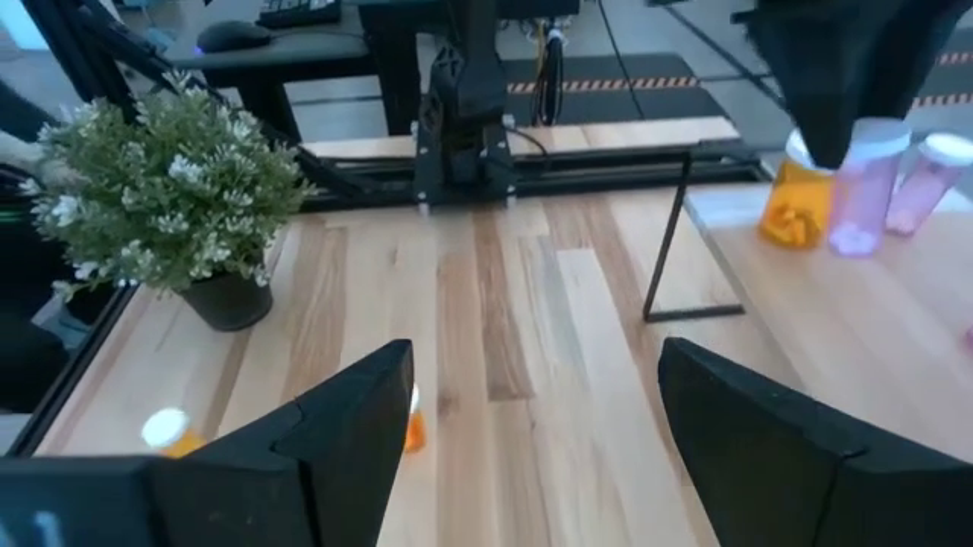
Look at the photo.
Operator: Trading the positions of the bottle at x=944, y=160 and the white cap at x=163, y=430, which of them, the white cap at x=163, y=430 or the bottle at x=944, y=160, moves to the right?
1) the bottle
2) the white cap
Robot: 2
Operator: Always grabbing the leftmost remaining item in view, which of the white cap at x=163, y=430 or the bottle at x=944, y=160 gets picked second?
1) the bottle
2) the white cap
Robot: 1
Operator: If your eyes travel down the frame, which of the white cap at x=163, y=430 or the bottle at x=944, y=160 is the final one they meet?
1) the bottle
2) the white cap
Robot: 2
